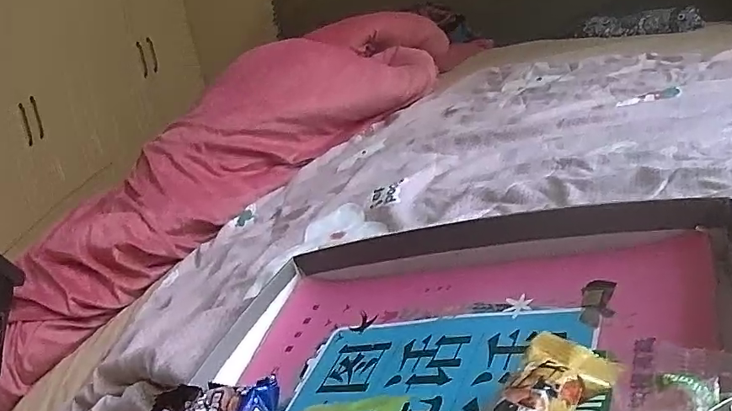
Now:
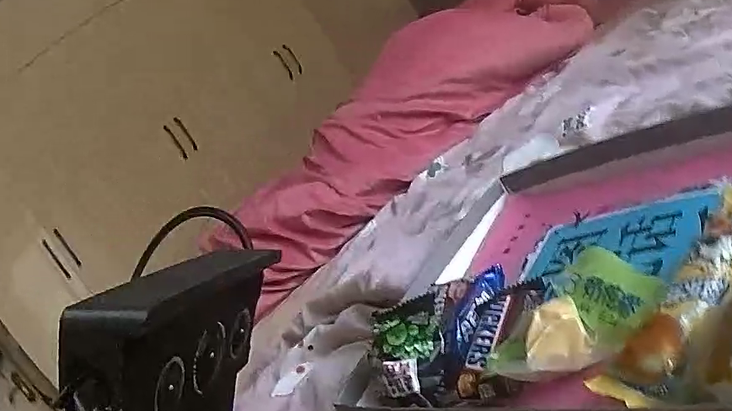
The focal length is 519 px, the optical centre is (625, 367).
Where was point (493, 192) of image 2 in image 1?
[286, 272]
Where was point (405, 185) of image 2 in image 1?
[214, 231]
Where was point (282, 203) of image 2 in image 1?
[96, 230]
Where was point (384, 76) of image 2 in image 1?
[217, 102]
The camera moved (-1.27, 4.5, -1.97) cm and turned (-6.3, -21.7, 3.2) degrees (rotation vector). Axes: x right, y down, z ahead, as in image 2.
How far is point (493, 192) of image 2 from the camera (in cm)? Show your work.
Match in image 1: (286, 272)
Lens distortion: too large to triangulate
Estimated depth ≈ 37.8 cm
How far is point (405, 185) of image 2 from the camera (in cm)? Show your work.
Match in image 1: (214, 231)
Lens distortion: too large to triangulate
Estimated depth ≈ 73.2 cm
